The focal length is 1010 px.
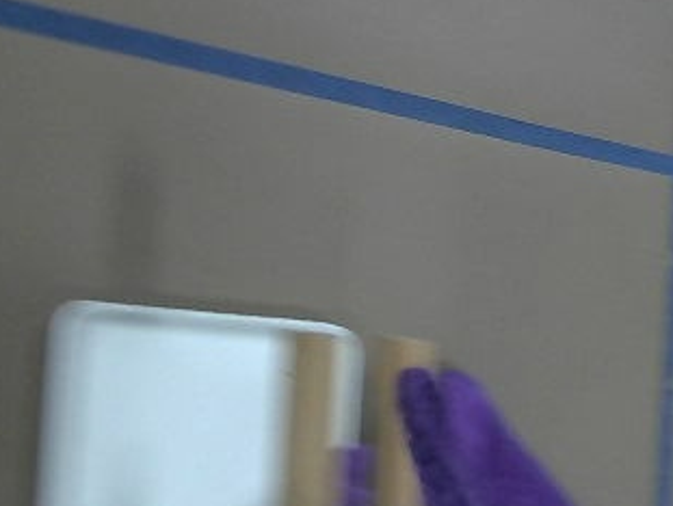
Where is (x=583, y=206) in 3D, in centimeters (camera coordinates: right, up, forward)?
(11.8, 2.2, 47.4)

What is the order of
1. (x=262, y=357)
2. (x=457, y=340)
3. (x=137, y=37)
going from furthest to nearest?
(x=457, y=340) → (x=262, y=357) → (x=137, y=37)

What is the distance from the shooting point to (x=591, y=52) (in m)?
0.47

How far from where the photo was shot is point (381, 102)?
1.378 feet

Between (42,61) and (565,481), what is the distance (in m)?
0.30

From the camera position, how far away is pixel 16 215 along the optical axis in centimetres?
35.6

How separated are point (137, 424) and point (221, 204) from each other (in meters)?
0.09

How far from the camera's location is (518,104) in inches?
17.85

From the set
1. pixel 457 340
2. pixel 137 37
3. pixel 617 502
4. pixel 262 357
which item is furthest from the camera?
pixel 617 502

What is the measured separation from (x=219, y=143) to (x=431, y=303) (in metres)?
0.12

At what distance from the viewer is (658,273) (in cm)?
49.9

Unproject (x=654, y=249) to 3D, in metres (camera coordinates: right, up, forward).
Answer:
(0.161, 0.002, 0.497)

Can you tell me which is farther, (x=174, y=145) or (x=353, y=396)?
(x=353, y=396)

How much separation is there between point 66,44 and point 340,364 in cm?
16.1

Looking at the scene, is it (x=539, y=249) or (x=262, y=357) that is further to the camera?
(x=539, y=249)

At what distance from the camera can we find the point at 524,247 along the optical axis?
1.505 feet

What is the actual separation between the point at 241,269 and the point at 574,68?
19.0 cm

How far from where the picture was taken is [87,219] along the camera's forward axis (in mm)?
367

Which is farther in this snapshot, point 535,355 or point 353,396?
point 535,355

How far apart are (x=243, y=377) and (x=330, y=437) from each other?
0.155 ft

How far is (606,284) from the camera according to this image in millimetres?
483

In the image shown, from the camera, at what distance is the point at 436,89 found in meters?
0.43

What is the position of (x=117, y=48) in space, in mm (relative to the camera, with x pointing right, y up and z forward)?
(-77, 73, 368)
